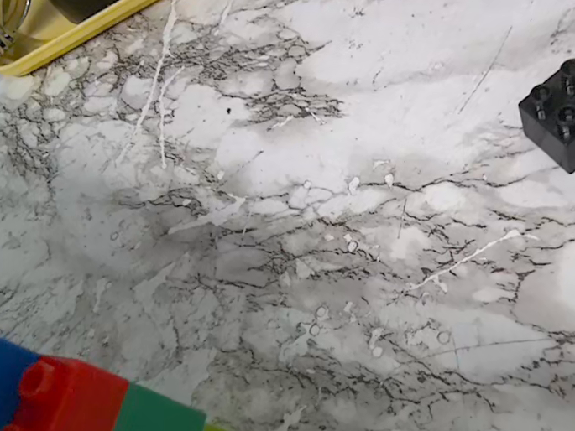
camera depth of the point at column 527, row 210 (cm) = 22.7
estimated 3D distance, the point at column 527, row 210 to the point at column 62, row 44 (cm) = 38.6
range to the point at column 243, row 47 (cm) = 38.9
